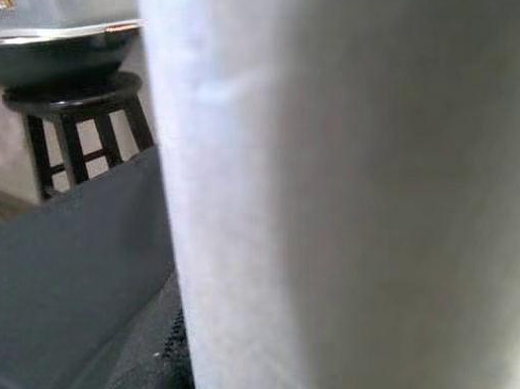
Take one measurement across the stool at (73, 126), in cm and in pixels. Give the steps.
Physical span ~ 25.1 cm
Opposite edges: (28, 144), (139, 102)
Span in pixels = sqrt((139 - 28)**2 + (144 - 102)**2) = 119 px
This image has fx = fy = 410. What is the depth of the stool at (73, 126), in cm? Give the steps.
Depth = focal length * physical span / span in pixels = 410 * 25.1 / 119 = 86.5 cm
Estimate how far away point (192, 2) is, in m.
0.043
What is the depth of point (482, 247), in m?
0.050
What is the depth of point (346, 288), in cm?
5.2
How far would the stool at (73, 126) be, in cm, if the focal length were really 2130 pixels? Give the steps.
Depth = focal length * physical span / span in pixels = 2130 * 25.1 / 119 = 449.3 cm
